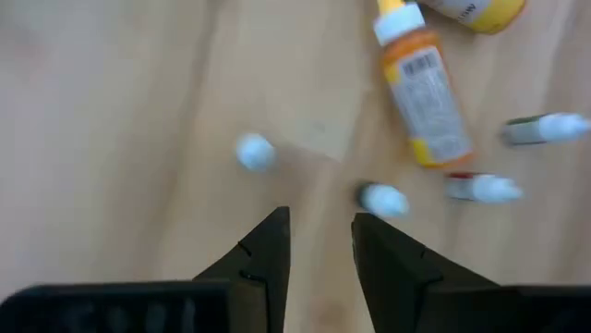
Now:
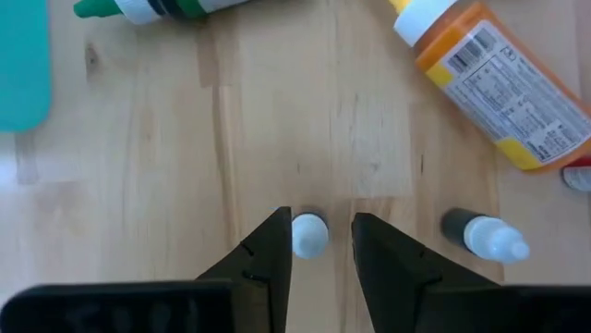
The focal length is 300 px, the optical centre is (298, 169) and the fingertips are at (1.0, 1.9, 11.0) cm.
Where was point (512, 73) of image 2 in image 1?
[439, 91]
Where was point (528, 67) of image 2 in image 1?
[449, 91]
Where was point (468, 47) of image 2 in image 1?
[419, 62]
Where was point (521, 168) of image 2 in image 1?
[421, 163]
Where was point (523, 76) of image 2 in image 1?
[444, 96]
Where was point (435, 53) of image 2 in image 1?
[395, 56]
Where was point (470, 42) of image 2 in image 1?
[421, 58]
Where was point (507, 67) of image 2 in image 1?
[437, 85]
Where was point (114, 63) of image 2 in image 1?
out of view
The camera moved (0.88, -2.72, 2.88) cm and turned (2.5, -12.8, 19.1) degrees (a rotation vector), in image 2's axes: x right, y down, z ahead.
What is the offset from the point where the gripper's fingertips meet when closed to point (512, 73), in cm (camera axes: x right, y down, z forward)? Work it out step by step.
In image 1: (439, 91)
Lens distortion: small
With the camera's turn undone = (439, 91) rotated by (-2.5, 12.8, -19.1) degrees = (490, 37)
Disparity in y = 37 - 73 = -36 px
Pixels from centre = 37 - 169 = -132 px
Depth = (focal length · move down - pixels from centre · move ahead) / disparity = (300 · (-2.72) - (-132) · 2.88) / (-36) = (-816 - (-380.16)) / (-36) = -435.84 / (-36) = 12.1 cm
Right of the camera ≈ 8.8 cm
Down from the camera ≈ -3.9 cm
Offset = (right, down, depth) - fingertips = (8.8, -3.9, 12.1) - (1.0, 1.9, 11.0) = (7.8, -5.8, 1.1) cm
If I closed now, would that point be between the fingertips? no
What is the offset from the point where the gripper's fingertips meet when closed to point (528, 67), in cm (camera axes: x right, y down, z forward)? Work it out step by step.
In image 1: (449, 91)
Lens distortion: small
With the camera's turn undone = (449, 91) rotated by (-2.5, 12.8, -19.1) degrees = (502, 32)
Disparity in y = 32 - 67 = -35 px
Pixels from centre = 32 - 169 = -137 px
Depth = (focal length · move down - pixels from centre · move ahead) / disparity = (300 · (-2.72) - (-137) · 2.88) / (-35) = (-816 - (-394.56)) / (-35) = -421.44 / (-35) = 12.0 cm
Right of the camera ≈ 9.4 cm
Down from the camera ≈ -4.1 cm
Offset = (right, down, depth) - fingertips = (9.4, -4.1, 12.0) - (1.0, 1.9, 11.0) = (8.4, -6.0, 1.0) cm
If I closed now, would that point be between the fingertips? no
